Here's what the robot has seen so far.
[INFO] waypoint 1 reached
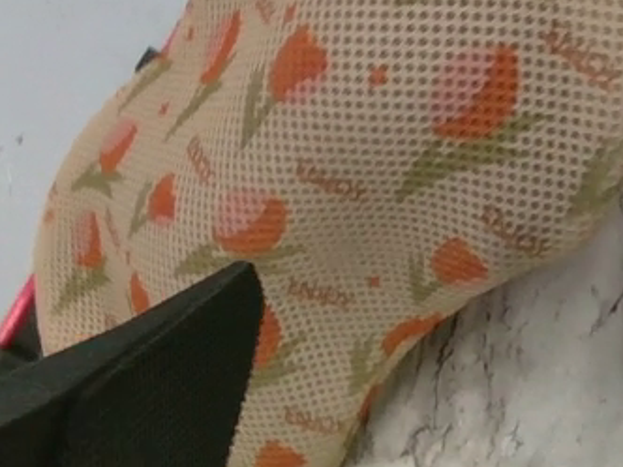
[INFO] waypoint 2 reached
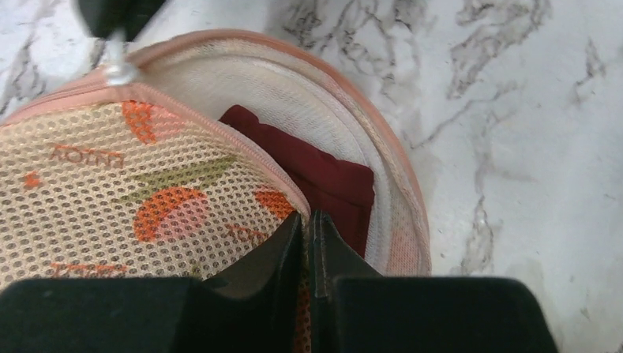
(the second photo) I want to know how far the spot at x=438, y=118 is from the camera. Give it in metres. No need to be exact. Somewhere near 0.17 meters.
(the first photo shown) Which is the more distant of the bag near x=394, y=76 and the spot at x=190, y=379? The bag near x=394, y=76 is farther.
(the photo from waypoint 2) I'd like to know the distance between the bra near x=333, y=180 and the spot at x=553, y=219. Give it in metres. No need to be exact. Somewhere around 0.10 meters.
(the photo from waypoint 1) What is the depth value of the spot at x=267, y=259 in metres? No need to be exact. The depth is 0.27 meters.
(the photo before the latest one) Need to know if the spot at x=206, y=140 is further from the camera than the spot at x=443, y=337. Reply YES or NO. NO
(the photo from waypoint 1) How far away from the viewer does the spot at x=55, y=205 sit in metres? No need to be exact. The depth is 0.37 meters.
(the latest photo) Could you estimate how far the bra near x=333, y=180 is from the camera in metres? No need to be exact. 0.16 meters or so.
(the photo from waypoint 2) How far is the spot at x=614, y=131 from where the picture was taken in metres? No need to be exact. 0.15 meters from the camera.
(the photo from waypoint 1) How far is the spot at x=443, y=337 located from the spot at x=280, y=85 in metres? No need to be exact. About 0.13 meters apart.
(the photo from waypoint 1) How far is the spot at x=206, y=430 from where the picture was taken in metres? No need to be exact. The depth is 0.13 meters.
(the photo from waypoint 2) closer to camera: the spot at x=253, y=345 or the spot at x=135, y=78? The spot at x=253, y=345 is nearer.
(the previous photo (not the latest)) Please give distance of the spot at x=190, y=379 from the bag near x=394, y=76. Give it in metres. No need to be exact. Best guess: 0.12 meters.
